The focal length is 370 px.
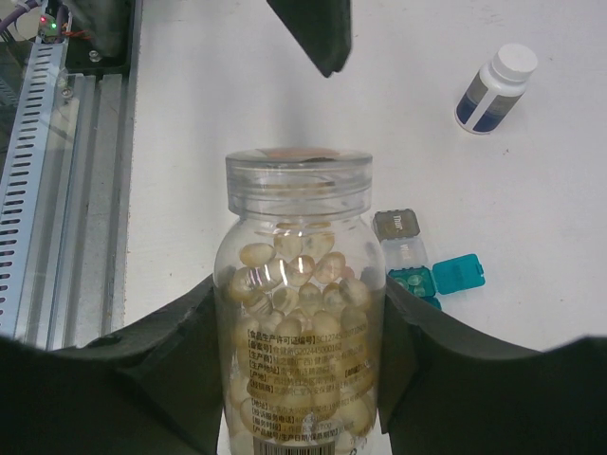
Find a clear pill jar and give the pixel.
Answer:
[299, 314]

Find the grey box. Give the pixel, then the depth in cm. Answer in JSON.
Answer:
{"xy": [397, 225], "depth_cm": 34.3}

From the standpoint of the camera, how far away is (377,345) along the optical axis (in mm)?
106

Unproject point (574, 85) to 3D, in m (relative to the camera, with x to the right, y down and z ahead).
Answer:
(0.341, -0.183, 0.463)

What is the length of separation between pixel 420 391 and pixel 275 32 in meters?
0.49

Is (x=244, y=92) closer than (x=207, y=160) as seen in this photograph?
No

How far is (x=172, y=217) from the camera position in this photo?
357mm

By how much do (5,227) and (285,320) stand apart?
15.02 inches

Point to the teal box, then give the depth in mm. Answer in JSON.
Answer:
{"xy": [417, 282], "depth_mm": 322}

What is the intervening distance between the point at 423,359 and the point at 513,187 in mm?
384

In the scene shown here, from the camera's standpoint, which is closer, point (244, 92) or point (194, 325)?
point (194, 325)

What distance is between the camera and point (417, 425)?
8.0 cm

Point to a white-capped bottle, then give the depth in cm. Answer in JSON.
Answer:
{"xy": [495, 90], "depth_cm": 36.6}

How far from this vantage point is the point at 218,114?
0.41 meters

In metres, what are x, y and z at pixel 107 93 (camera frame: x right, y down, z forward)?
(-0.226, -0.157, 0.419)

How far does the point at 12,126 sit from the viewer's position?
1.296ft

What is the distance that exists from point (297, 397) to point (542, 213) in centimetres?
38.8

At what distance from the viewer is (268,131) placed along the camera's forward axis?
1.328 ft

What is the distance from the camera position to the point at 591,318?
1.116 feet

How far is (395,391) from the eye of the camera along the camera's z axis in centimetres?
9.8

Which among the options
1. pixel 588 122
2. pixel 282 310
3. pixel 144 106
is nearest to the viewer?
pixel 282 310
